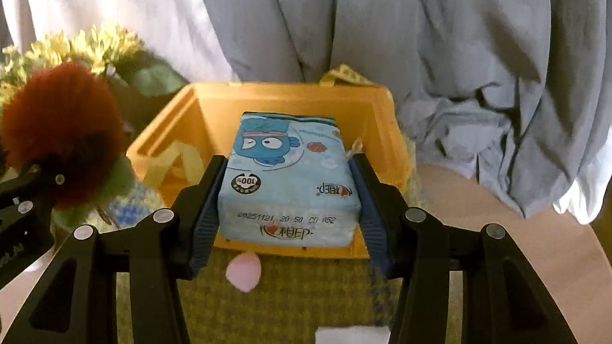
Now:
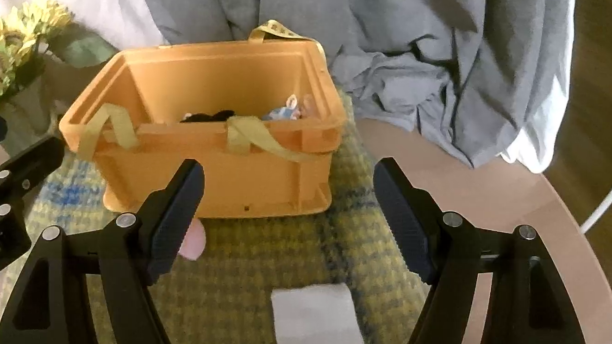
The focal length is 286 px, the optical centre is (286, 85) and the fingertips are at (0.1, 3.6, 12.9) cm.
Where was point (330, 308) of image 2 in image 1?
out of view
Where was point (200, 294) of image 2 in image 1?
[247, 324]
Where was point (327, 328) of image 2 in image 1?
out of view
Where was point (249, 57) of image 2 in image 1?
[319, 100]
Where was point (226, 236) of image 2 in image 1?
[280, 273]
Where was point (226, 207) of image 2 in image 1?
[284, 245]
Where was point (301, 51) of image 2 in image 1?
[371, 98]
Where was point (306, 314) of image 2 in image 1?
out of view
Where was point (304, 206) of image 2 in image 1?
[360, 251]
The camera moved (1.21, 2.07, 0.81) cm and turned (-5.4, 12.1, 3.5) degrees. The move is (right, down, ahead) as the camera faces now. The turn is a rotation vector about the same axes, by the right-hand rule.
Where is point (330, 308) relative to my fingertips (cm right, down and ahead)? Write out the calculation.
Same point in image 1: out of view, so can't triangulate
Estimated depth ≈ 19.7 cm
Right of the camera ≈ 3.9 cm
Down from the camera ≈ 20.2 cm
From the fingertips = (right, down, depth) - fingertips = (3.9, 20.2, 19.7) - (0.1, 3.6, 12.9) = (3.8, 16.6, 6.8) cm
Is that point where the fingertips would close? no
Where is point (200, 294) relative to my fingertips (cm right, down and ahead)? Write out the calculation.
Same point in image 1: (247, 324)
Lens distortion: too large to triangulate
Estimated depth ≈ 21.4 cm
Right of the camera ≈ -8.4 cm
Down from the camera ≈ 20.5 cm
From the fingertips = (right, down, depth) - fingertips = (-8.4, 20.5, 21.4) - (0.1, 3.6, 12.9) = (-8.5, 16.9, 8.5) cm
Is that point where the fingertips would close? no
